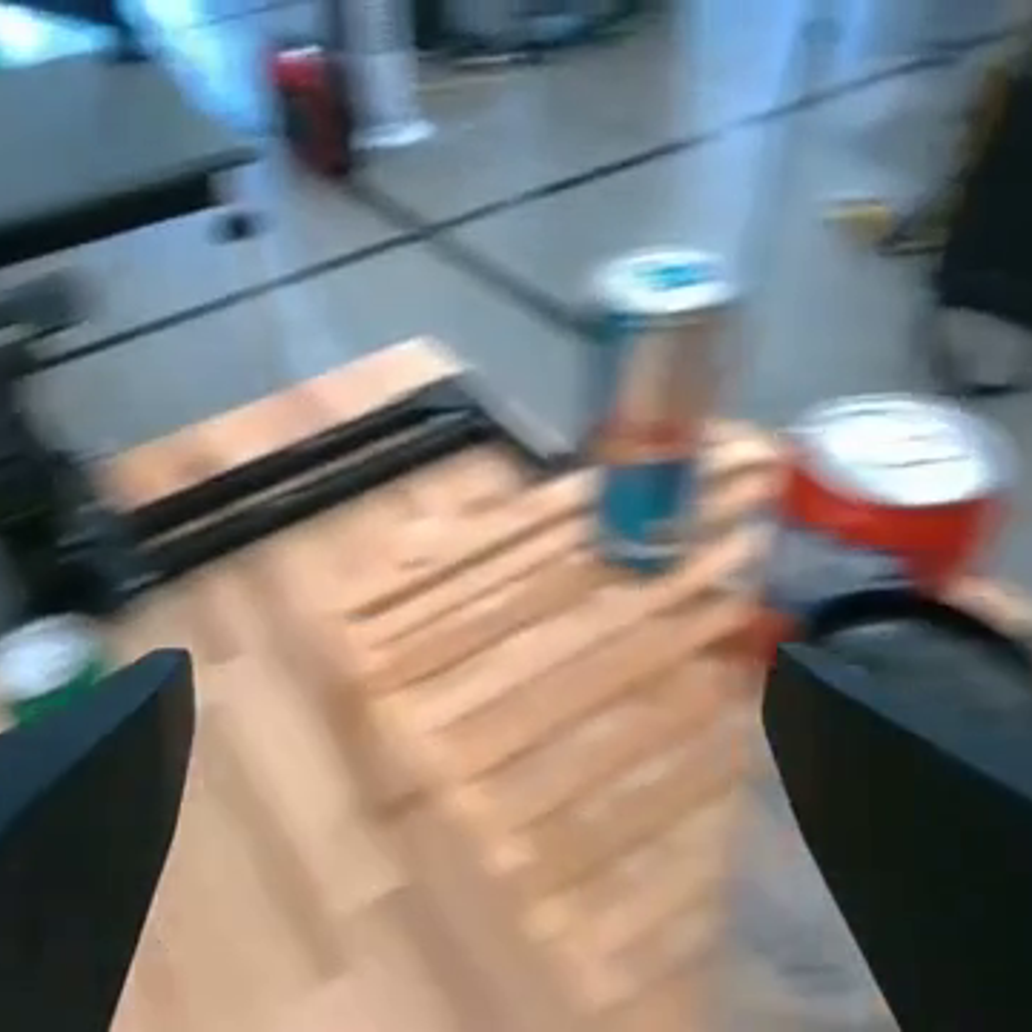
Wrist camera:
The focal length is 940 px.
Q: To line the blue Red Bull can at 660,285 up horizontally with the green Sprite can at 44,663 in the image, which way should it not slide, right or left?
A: Right.
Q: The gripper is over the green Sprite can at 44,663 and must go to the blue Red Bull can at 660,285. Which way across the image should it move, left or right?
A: Right.
